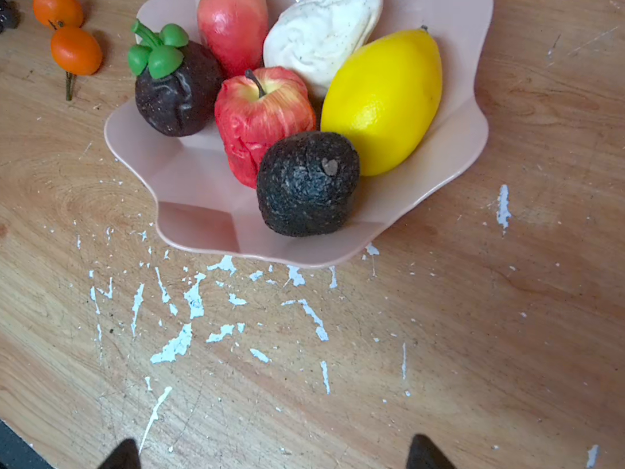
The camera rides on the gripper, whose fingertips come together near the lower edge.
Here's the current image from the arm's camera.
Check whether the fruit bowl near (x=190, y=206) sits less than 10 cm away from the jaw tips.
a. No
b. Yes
a
